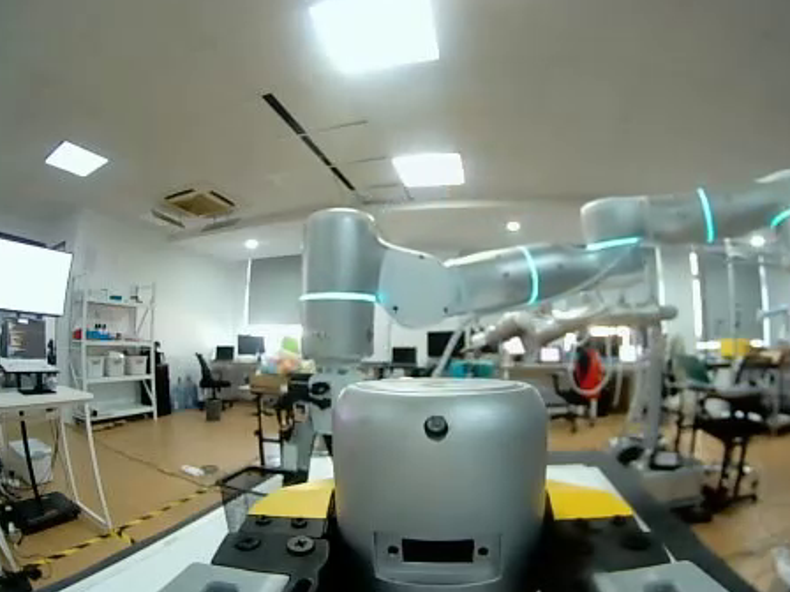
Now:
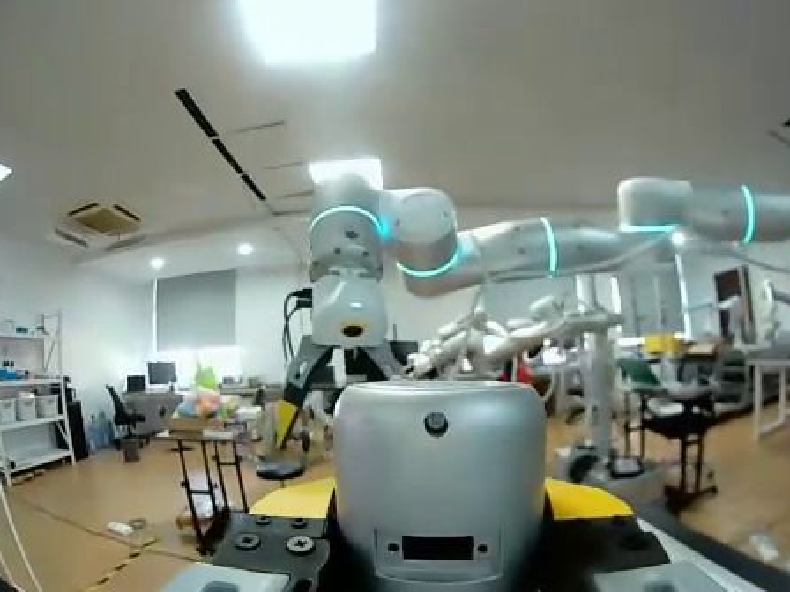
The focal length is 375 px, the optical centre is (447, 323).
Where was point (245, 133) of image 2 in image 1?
[331, 130]
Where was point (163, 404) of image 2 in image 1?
[249, 373]
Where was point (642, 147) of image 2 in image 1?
[710, 144]
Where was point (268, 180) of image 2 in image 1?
[356, 172]
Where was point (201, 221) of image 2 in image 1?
[294, 207]
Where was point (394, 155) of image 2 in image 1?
[473, 151]
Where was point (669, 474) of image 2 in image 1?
[709, 475]
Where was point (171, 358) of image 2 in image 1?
[262, 332]
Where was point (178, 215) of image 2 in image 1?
[272, 202]
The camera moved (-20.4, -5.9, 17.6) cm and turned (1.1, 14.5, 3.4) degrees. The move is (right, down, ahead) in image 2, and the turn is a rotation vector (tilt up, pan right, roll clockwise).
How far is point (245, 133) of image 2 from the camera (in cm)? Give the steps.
In image 1: (331, 130)
Lens distortion: too large to triangulate
Depth by eye ≈ 205.2 cm
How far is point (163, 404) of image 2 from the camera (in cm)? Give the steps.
In image 1: (249, 373)
Lens distortion: too large to triangulate
Depth by eye ≈ 396.1 cm
